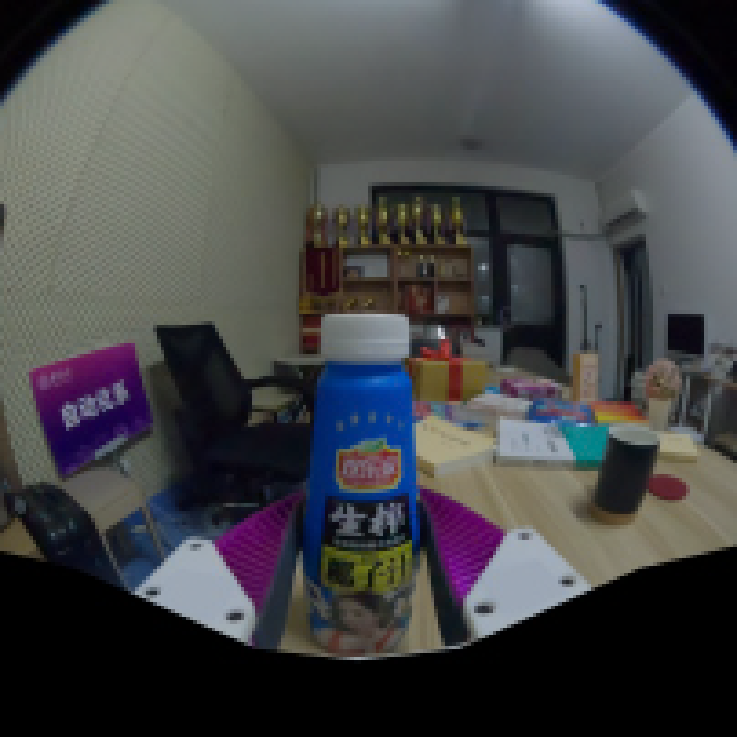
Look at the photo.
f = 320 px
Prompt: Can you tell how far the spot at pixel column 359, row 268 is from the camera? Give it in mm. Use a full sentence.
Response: From the viewpoint of this photo, the spot at pixel column 359, row 268 is 3335 mm away.

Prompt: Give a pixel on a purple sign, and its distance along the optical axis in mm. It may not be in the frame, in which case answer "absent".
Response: column 93, row 410, 862 mm

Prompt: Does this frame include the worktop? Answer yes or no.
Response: yes

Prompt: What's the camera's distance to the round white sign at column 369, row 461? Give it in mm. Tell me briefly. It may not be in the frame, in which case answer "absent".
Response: absent

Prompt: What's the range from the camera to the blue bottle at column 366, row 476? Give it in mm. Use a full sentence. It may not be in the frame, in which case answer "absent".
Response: Seen from the camera, the blue bottle at column 366, row 476 lies at a depth of 106 mm.

